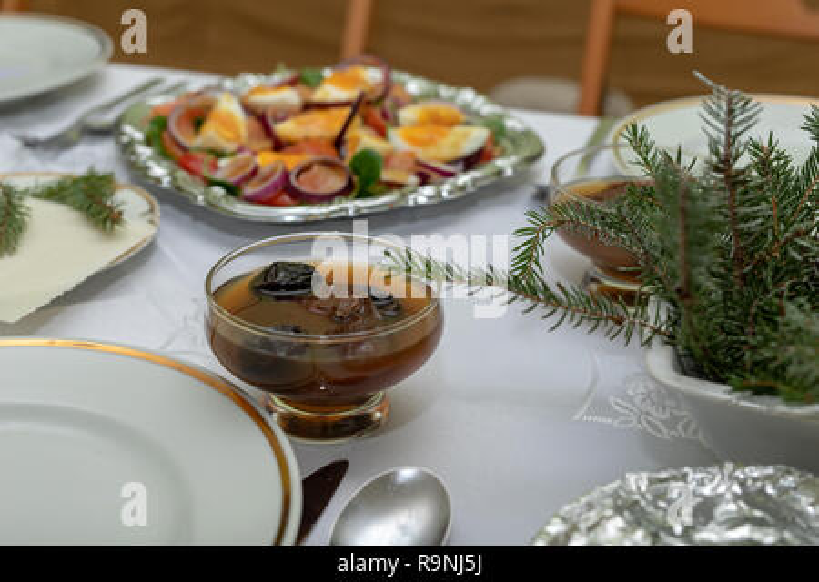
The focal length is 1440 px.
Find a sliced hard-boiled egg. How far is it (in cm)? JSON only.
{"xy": [439, 140], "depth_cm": 102.5}
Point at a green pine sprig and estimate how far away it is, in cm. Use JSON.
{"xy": [86, 197], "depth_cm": 89.3}
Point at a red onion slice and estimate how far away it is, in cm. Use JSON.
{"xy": [319, 180], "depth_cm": 96.5}
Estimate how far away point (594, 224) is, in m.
0.75
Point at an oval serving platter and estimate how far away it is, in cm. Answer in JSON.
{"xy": [339, 208], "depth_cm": 93.3}
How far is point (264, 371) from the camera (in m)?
0.72
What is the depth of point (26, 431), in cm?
72.7
